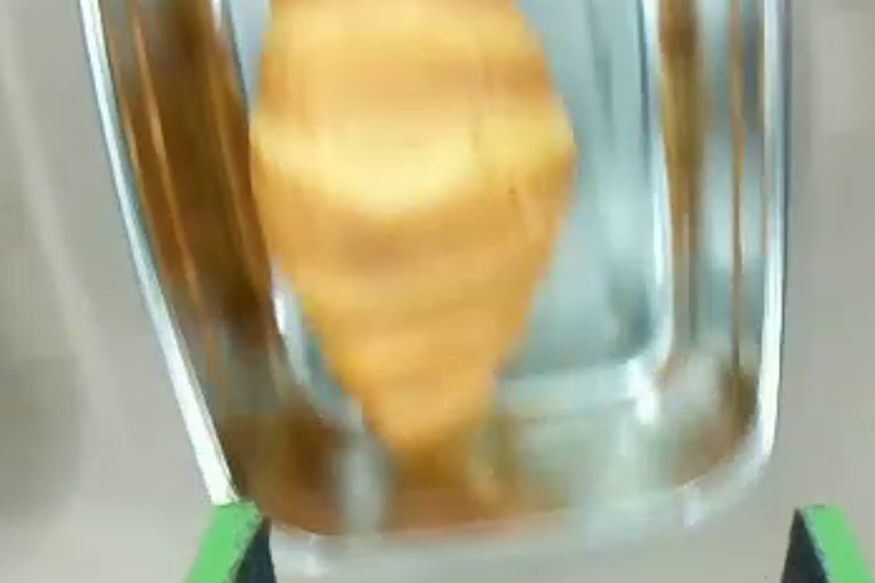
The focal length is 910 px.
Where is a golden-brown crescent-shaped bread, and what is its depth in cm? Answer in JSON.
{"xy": [408, 129], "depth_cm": 16.9}
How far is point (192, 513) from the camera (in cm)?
25.7
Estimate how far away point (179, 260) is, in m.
0.176
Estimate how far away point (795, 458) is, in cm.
27.1
